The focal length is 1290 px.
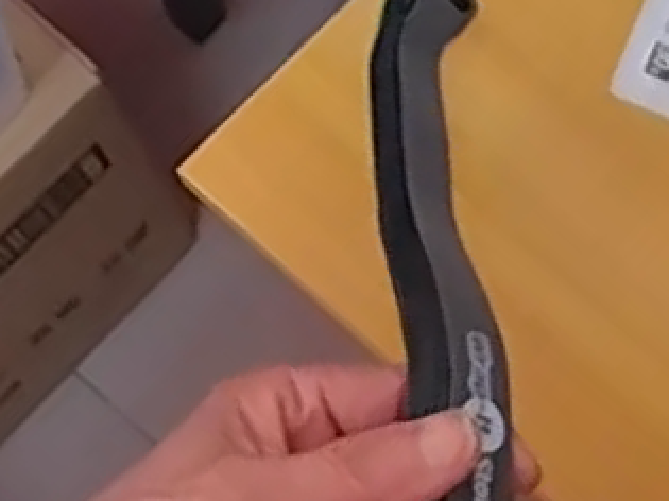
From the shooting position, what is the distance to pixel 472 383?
0.301 m

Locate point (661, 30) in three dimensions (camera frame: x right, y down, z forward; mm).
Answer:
(113, -77, 442)

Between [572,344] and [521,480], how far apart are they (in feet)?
0.474

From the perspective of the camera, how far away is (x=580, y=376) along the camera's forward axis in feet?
1.437

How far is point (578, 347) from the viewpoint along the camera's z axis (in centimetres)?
43.9

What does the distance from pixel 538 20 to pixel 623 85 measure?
0.134 ft

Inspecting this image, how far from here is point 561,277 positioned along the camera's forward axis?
0.442m

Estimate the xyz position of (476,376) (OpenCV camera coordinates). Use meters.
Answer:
(0.033, 0.030, 0.302)

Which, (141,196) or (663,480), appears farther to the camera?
(141,196)

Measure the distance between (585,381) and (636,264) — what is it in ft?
0.144

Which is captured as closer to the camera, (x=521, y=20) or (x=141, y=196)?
(x=521, y=20)

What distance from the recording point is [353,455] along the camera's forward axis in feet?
0.935

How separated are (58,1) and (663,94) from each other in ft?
2.227

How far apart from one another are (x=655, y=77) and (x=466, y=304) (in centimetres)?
16.1

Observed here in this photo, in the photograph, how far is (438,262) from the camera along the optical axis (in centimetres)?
31.9

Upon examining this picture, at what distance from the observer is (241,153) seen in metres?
0.449

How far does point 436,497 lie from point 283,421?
0.156ft

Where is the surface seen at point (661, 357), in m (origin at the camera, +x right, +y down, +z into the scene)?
(0.111, 0.037, 0.431)

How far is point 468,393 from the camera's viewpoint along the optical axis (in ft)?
0.979

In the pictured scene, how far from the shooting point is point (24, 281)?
2.575 ft
